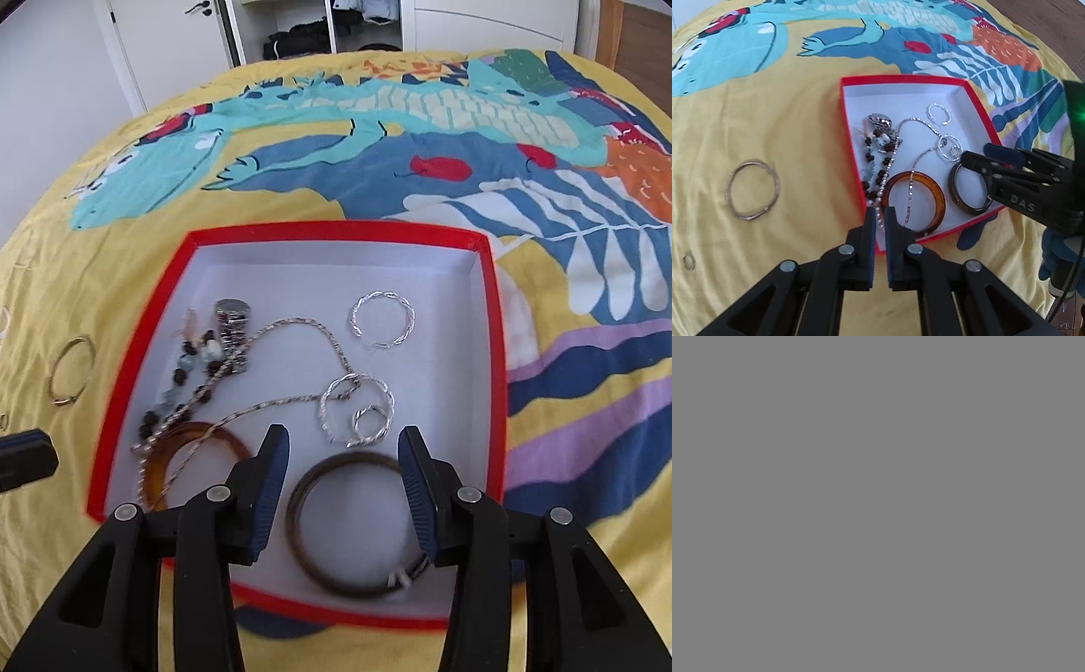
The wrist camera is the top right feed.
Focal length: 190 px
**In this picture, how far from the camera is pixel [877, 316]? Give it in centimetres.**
14.9

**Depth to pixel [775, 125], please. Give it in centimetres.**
21.0

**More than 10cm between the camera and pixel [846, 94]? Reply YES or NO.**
YES

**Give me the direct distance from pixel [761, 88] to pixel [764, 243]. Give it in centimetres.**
21.4

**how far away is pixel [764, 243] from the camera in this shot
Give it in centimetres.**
16.0

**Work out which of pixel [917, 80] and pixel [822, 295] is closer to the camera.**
pixel [822, 295]

